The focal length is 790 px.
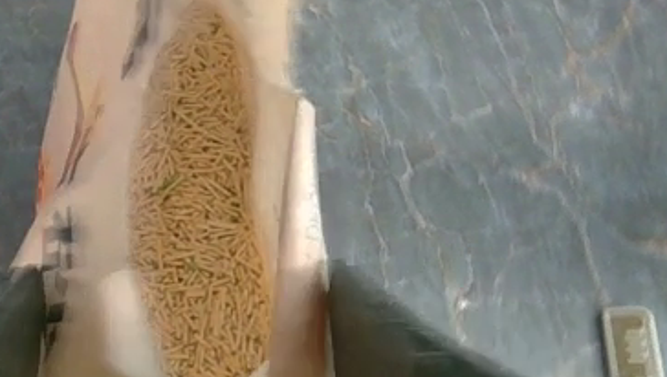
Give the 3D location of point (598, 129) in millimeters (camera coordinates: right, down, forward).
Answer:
(129, -30, 423)

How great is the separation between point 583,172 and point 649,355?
90mm

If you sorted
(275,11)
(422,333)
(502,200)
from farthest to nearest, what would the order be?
(502,200) > (275,11) > (422,333)

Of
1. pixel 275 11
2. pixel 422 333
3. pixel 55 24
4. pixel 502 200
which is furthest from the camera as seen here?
pixel 502 200

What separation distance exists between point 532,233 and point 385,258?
7.3cm

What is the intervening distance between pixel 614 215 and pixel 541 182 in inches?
1.49

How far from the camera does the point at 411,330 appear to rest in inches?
4.45

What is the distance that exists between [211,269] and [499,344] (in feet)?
0.84

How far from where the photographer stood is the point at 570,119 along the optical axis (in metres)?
0.42

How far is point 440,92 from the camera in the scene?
408 millimetres

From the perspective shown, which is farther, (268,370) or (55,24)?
(55,24)

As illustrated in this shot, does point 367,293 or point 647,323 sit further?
point 647,323

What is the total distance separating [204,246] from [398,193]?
0.25 meters

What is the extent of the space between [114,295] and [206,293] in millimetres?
18

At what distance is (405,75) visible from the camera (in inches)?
16.02

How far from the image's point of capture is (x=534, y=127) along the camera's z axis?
41.4 cm

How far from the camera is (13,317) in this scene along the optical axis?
0.11 m

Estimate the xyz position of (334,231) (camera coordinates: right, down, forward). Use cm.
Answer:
(-0.1, 2.0, 36.6)

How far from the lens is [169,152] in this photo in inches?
5.42

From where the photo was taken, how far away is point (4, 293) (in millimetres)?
120

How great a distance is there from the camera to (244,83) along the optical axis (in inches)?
5.24

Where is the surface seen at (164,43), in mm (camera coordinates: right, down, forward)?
(-31, -27, 142)
